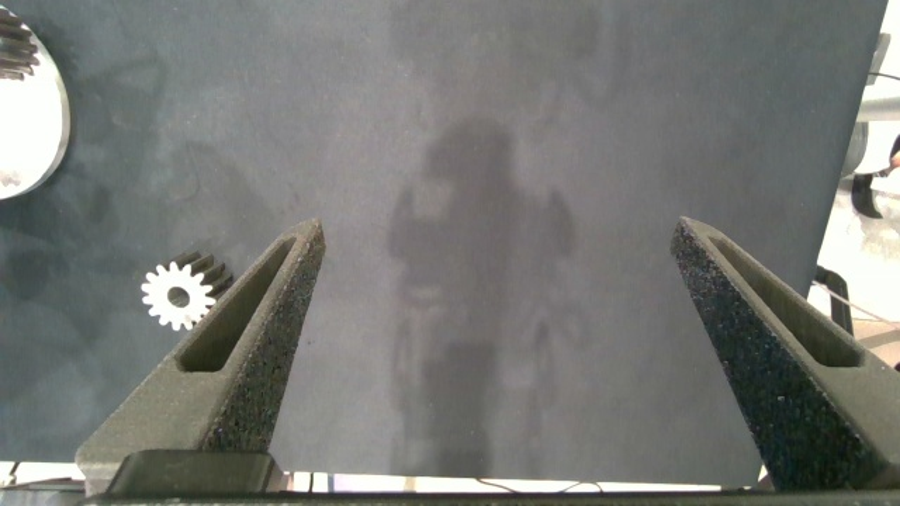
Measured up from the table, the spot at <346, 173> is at 0 cm.
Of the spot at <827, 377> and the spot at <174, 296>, the spot at <827, 377> is higher.
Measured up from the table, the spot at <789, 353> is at 25 cm.
